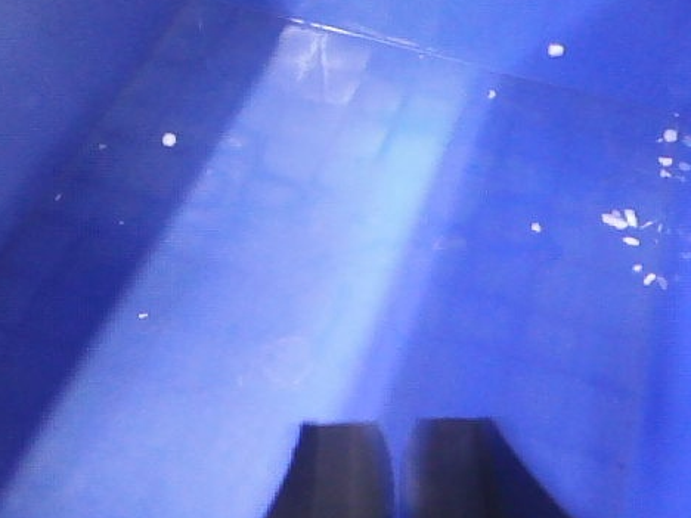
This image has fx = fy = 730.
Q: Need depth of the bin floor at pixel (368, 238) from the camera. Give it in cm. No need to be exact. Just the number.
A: 38
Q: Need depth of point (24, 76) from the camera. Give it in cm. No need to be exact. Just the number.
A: 36
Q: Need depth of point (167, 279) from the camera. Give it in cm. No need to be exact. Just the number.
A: 36
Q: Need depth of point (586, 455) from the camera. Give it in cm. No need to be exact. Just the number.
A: 31
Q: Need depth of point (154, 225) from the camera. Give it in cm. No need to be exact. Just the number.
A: 38
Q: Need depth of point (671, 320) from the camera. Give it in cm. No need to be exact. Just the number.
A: 34
